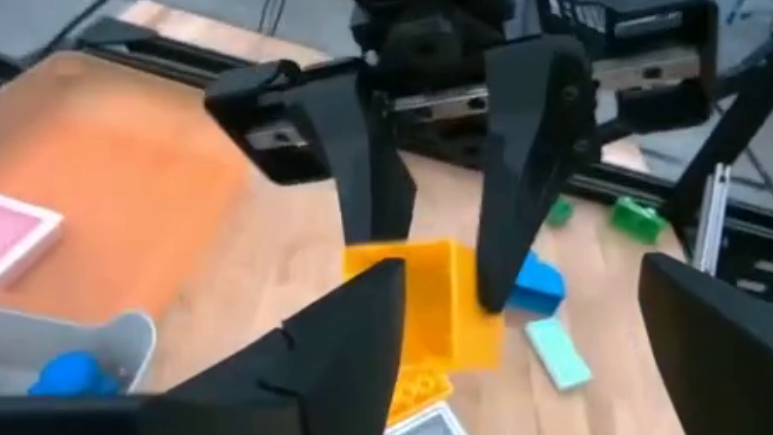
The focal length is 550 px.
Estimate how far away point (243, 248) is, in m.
0.476
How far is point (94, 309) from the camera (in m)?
0.389
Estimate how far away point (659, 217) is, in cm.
73.8
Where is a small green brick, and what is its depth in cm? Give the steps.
Position in the image: (637, 219)
Edge pixels: (615, 207), (660, 232)
Span in the image = sqrt((660 - 615)^2 + (232 - 207)^2) = 51 px
Real span ≈ 6.2 cm
Distance from the camera = focal length * real span / span in the image = 550 * 6.2 / 51 = 66.9 cm
